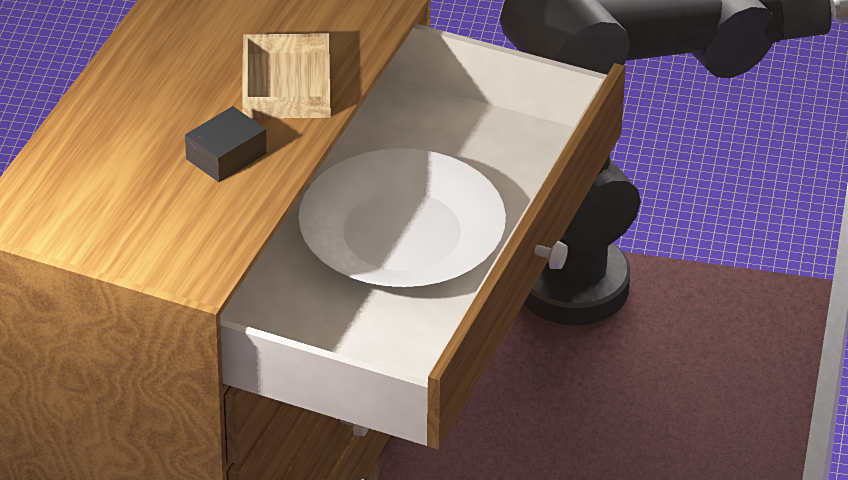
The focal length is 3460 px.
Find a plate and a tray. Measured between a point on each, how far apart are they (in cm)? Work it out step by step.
Plate: at (402, 217), depth ≈ 343.1 cm
Tray: at (286, 76), depth ≈ 343.5 cm
Gap in the image plane ≈ 18.1 cm
Depth gap = 343.5 − 343.1 = 0.4 cm
Distance = √(gap in the image plane² + depth gap²) = √(18.1² + 0.4²) = 18.1 cm
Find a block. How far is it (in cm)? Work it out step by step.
Position in the image: (225, 144)
Opposite edges: (193, 163), (258, 124)
Size in the image = √((258 − 193)² + (163 − 124)²) = 76 px
Physical size ≈ 7.3 cm
Distance = focal length × physical size / size in the image = 3460 × 7.3 / 76 = 332.3 cm
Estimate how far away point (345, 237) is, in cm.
340.8
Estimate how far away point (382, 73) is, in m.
3.46
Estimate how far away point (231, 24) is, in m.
3.50
